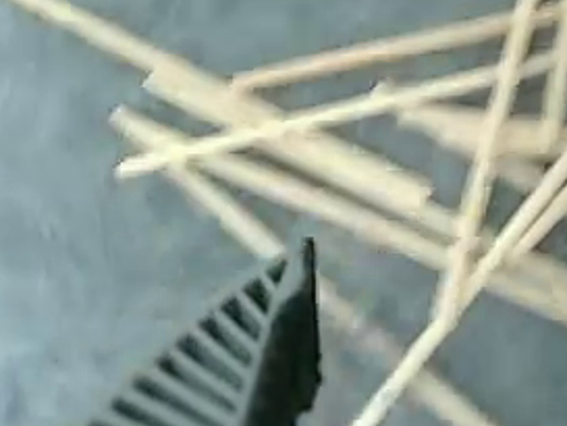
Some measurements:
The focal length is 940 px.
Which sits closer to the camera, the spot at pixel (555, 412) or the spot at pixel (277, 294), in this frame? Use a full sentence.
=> For the spot at pixel (555, 412) versus the spot at pixel (277, 294), closer to the camera is the spot at pixel (277, 294).
